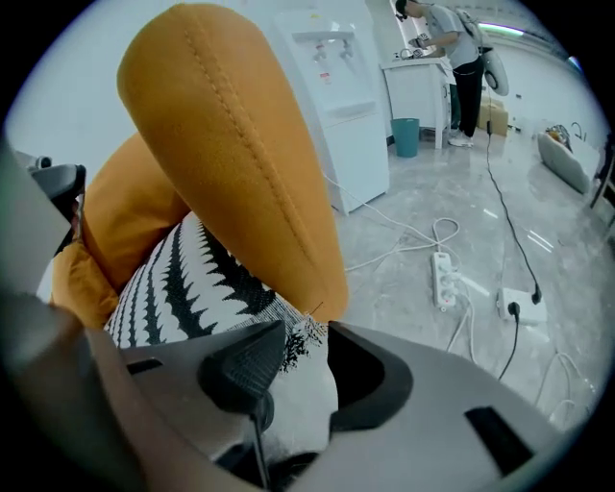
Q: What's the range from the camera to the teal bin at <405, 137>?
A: 805 millimetres
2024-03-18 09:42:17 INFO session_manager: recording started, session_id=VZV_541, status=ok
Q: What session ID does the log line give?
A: VZV_541
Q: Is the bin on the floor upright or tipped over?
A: The bin is upright.
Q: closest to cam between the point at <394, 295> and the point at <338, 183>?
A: the point at <394, 295>
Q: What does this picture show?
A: A fisheye view from a gripper shows an orange cushioned item and a black-and-white patterned fabric up close, with a water dispenser, power strips on a shiny floor and a person standing at a white cabinet in the background.
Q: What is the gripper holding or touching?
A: It is at a black-and-white patterned fabric, which lies between its jaws.
